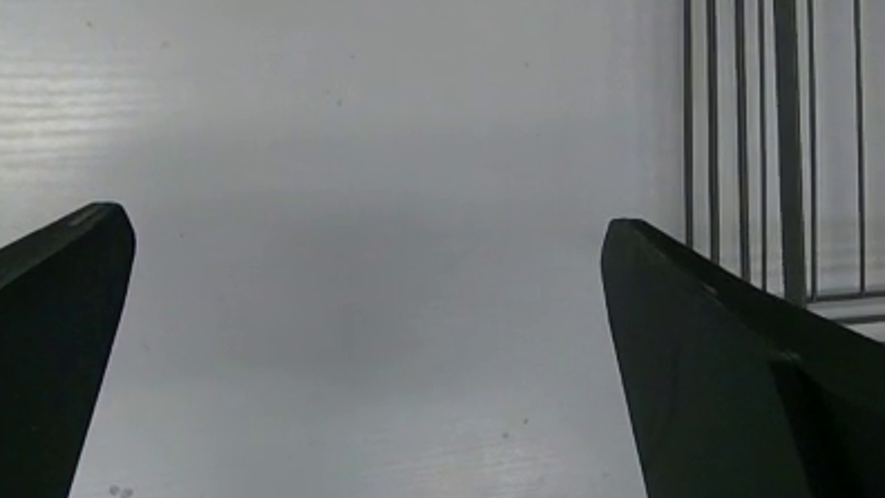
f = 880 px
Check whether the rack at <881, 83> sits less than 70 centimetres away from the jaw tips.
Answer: Yes.
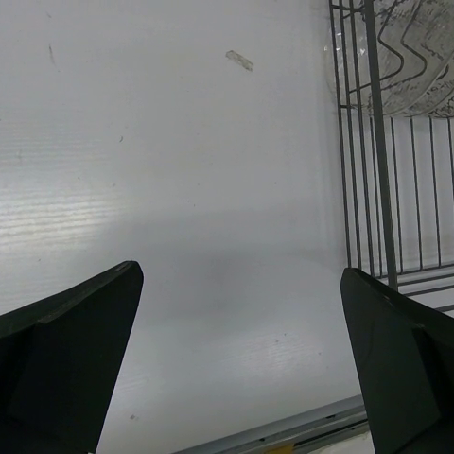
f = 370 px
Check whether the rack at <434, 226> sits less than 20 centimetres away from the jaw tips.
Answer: No.
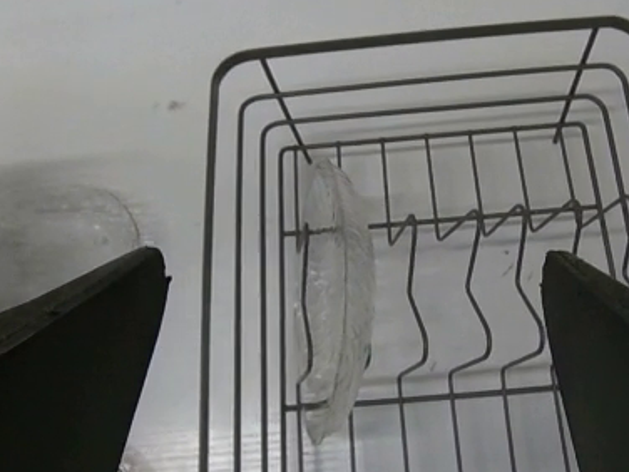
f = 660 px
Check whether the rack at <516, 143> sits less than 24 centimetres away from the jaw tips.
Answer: No.
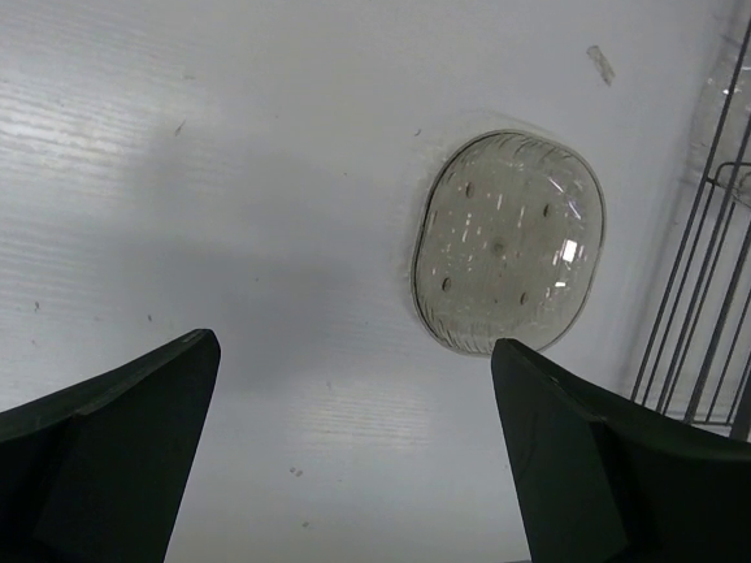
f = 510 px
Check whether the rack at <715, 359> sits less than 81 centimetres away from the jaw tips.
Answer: Yes.
